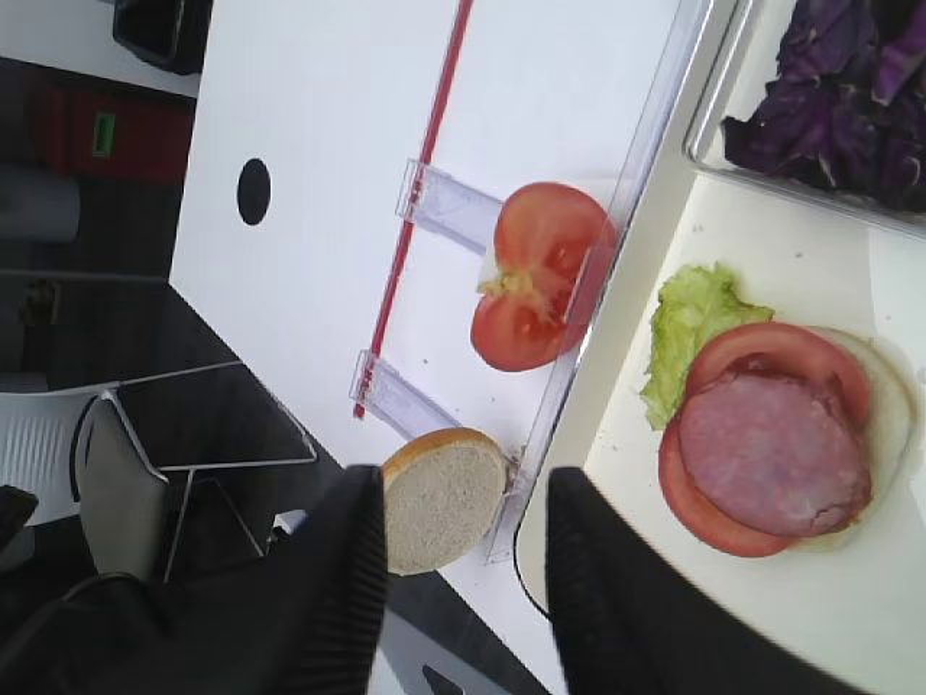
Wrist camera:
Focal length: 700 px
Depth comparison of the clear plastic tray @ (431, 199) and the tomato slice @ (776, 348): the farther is the clear plastic tray.
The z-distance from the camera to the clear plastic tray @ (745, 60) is 30.2 cm.
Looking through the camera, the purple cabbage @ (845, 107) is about 25.7 cm away.
